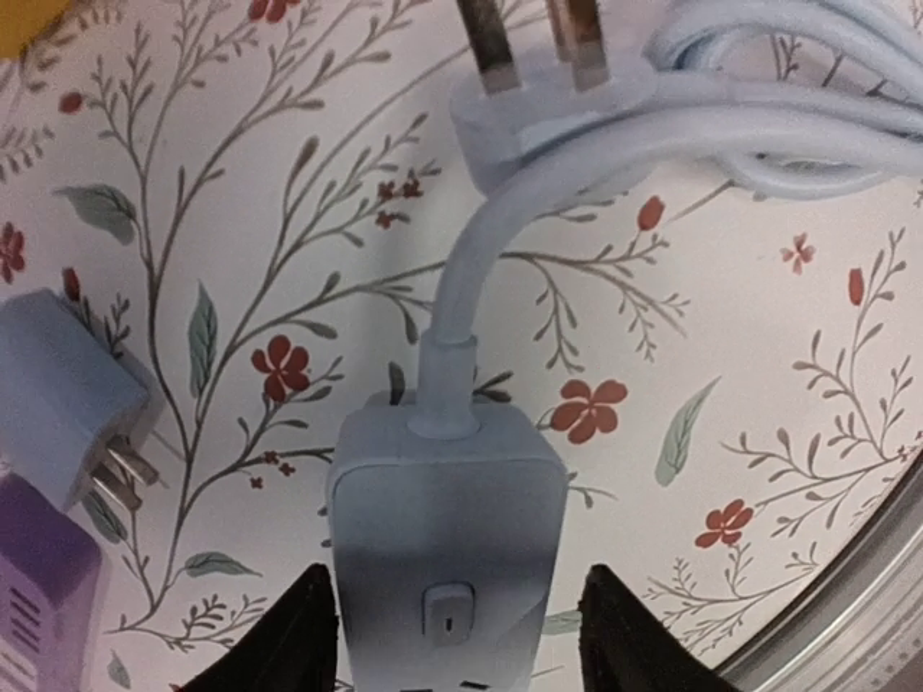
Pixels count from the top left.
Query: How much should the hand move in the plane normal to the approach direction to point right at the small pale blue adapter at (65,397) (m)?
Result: 0.088 metres left; 0.039 metres up.
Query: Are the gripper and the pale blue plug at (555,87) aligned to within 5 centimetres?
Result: Nope.
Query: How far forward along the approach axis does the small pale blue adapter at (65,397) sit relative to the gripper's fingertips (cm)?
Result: 1.0 centimetres.
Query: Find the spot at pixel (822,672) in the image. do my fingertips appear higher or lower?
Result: Higher.
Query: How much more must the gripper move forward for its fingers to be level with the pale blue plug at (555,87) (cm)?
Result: 1.9 centimetres.
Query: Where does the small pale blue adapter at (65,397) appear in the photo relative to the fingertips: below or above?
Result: Above.
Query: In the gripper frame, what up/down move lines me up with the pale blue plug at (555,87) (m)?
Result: 0.093 metres up.
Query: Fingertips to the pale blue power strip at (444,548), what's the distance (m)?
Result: 0.016 metres.
